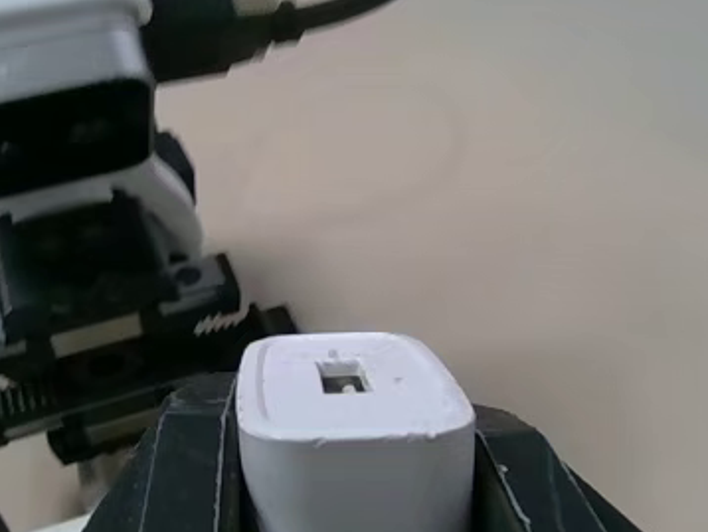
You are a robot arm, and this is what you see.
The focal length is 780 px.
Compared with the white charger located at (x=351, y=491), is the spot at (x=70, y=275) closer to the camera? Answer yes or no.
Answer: No.
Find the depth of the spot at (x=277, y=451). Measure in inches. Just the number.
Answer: 2.6
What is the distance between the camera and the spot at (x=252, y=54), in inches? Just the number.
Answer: 6.7
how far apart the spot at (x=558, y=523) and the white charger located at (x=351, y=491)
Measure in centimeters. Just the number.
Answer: 1.7
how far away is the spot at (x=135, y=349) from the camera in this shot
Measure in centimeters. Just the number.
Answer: 17.4
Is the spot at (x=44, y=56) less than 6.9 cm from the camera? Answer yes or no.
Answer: No.
